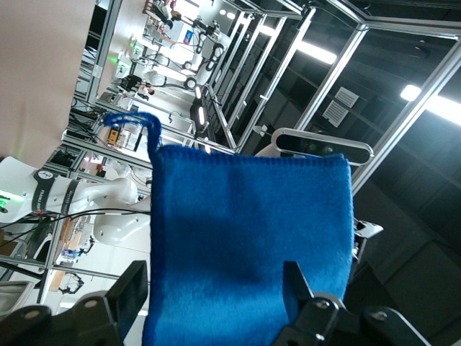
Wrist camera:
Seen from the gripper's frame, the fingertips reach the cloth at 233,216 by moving 1.0 centimeters right, 4.0 centimeters up and 0.3 centimeters back.
